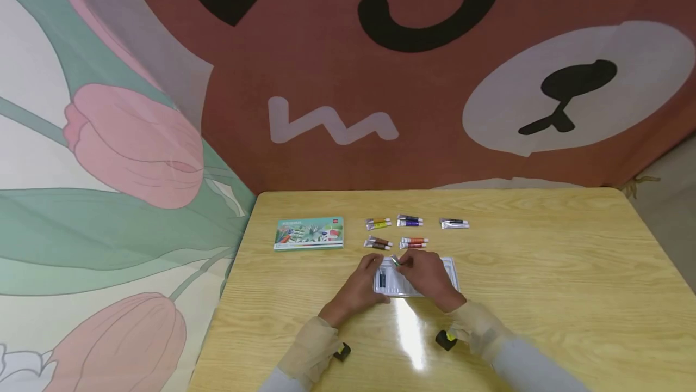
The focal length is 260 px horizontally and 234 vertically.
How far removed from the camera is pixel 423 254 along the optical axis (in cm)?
50.0

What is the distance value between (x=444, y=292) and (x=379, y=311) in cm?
17.6

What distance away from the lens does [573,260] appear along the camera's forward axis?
0.577m

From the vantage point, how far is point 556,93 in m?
0.447

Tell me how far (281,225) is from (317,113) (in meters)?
0.351

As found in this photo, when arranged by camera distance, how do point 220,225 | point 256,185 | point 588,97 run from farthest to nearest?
1. point 256,185
2. point 220,225
3. point 588,97

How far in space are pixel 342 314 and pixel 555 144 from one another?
58.8 centimetres

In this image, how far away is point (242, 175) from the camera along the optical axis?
0.738 m

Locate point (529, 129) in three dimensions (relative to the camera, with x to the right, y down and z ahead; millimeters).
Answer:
(374, -150, 521)

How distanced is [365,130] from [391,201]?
25.8 cm

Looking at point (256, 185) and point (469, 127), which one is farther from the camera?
point (256, 185)

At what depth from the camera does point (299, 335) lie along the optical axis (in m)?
0.458

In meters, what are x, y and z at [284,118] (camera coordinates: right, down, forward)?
(-0.132, -0.187, 0.553)

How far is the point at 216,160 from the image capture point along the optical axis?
25.36 inches

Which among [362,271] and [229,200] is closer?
[362,271]

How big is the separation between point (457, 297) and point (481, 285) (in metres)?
0.171

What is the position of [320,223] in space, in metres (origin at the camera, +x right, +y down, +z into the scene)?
(-0.069, 0.084, 0.701)

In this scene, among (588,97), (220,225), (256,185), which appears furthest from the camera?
(256,185)

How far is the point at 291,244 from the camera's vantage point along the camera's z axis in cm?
66.9

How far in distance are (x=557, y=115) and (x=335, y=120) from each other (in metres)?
0.425

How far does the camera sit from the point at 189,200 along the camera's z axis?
555 mm

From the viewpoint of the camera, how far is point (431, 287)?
0.451 meters
